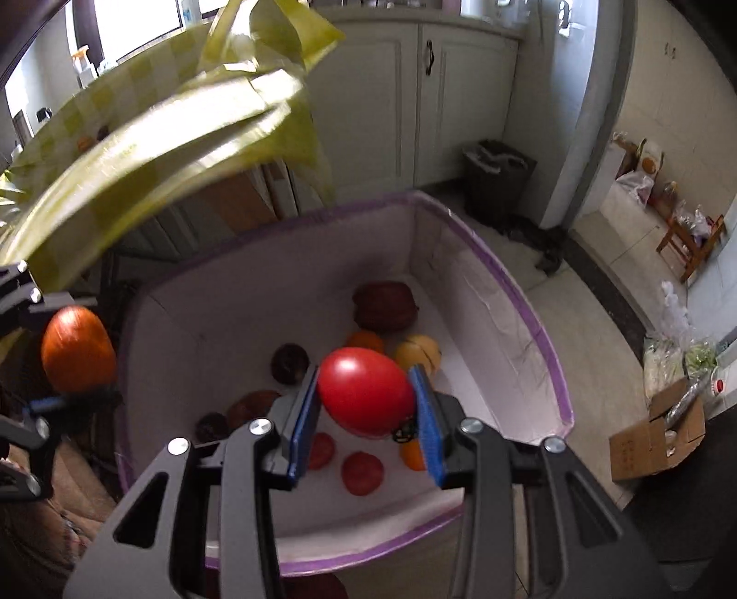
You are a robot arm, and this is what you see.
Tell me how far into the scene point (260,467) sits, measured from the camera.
6.4 centimetres

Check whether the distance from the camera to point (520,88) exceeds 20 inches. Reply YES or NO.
YES

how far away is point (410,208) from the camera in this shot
25.3 centimetres

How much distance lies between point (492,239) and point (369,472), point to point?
94.4 centimetres

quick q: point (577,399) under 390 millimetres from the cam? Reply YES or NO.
NO

